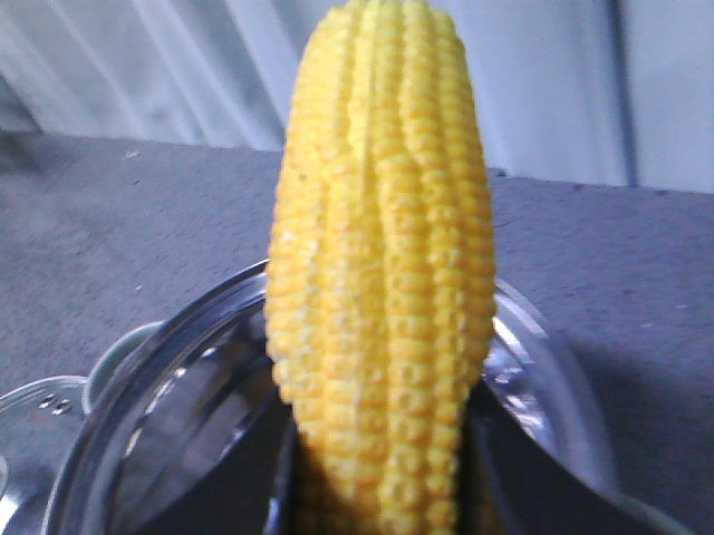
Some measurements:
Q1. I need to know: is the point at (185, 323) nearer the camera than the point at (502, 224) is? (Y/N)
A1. Y

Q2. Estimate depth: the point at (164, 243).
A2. approximately 61.5 cm

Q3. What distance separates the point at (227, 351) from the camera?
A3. approximately 30.1 cm

